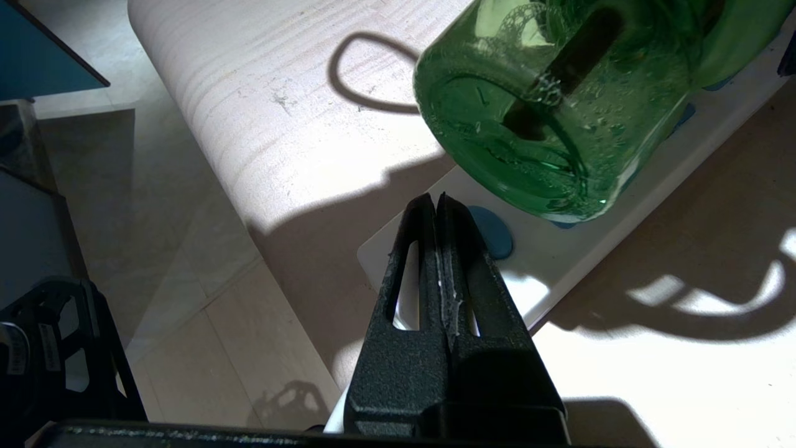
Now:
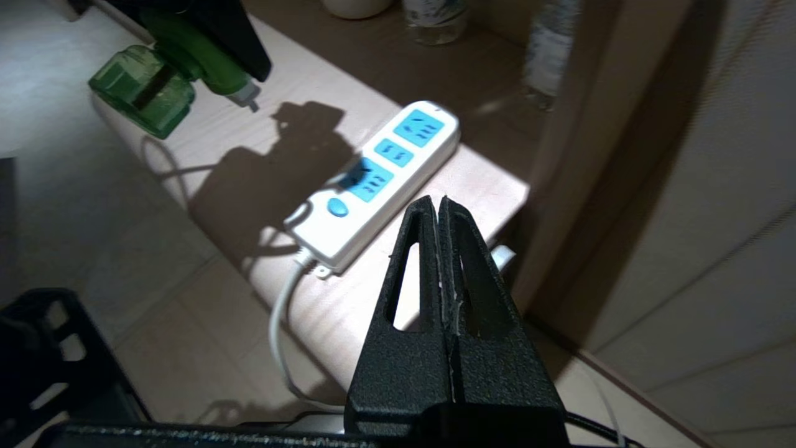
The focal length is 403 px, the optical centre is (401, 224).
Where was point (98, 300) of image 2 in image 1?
[158, 187]
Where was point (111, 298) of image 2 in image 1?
[169, 185]
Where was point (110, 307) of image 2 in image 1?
[169, 194]
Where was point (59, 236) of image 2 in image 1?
[117, 114]
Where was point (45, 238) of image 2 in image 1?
[105, 116]
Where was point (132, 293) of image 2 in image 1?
[189, 180]
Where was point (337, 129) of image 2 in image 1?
out of view
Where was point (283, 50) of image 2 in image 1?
out of view
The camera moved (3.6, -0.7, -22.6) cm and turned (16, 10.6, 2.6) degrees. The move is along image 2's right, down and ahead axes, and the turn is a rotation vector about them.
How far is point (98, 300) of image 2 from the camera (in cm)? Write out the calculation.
Match in image 1: (158, 187)
Lens distortion: small
Without the rotation = (158, 187) rotated by (-16, -10.6, -2.6) degrees = (37, 319)
Disparity in x = 37 - 98 = -61 px
Pixels from centre = 37 - 401 = -364 px
Depth = (focal length * move right - pixels from centre * move ahead) / disparity = (403 * 3.6 - (-364) * (-22.6)) / (-61) = (1450.8 - 8226.4) / (-61) = -6775.6 / (-61) = 111.1 cm
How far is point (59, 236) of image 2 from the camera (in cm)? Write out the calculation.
Match in image 1: (117, 114)
Lens distortion: small
Without the rotation = (117, 114) rotated by (-16, -10.6, -2.6) degrees = (-2, 237)
Disparity in x = -2 - 59 = -61 px
Pixels from centre = -2 - 401 = -403 px
Depth = (focal length * move right - pixels from centre * move ahead) / disparity = (403 * 3.6 - (-403) * (-22.6)) / (-61) = (1450.8 - 9107.8) / (-61) = -7657 / (-61) = 125.5 cm
